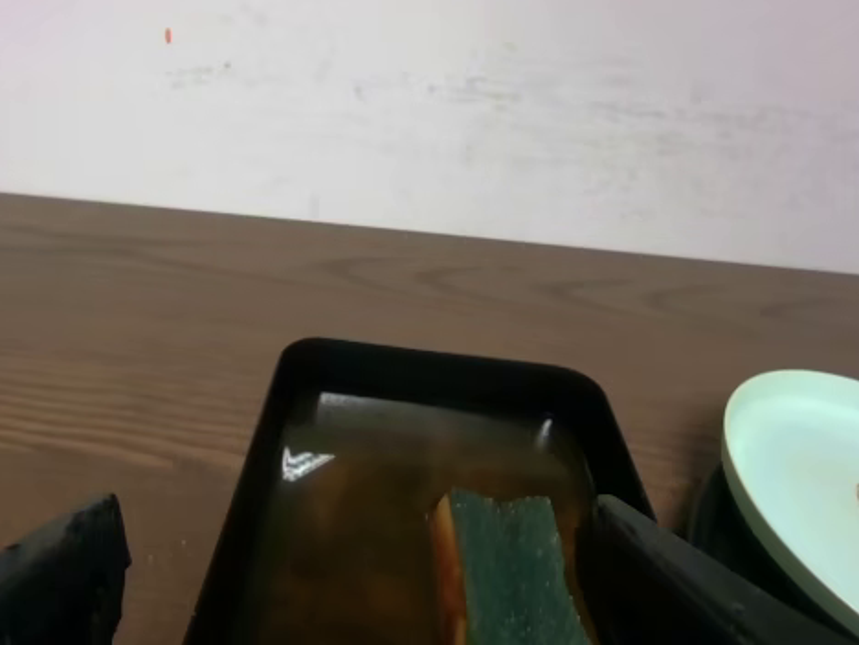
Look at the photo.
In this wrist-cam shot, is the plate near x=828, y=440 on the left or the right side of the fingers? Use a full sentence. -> The side of the gripper that the plate near x=828, y=440 is on is the right.
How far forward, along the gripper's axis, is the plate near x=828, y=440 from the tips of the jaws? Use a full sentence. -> The forward distance from the fingertips along the tool axis to the plate near x=828, y=440 is 20.5 cm.
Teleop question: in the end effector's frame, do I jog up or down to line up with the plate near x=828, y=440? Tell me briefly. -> It's down.
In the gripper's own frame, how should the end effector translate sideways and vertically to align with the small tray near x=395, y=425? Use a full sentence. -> It's 2.5 cm to the right and 14.1 cm down in the gripper's frame.
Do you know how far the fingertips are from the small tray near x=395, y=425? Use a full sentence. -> The straight-line distance between the gripper tips and the small tray near x=395, y=425 is 26.0 cm.
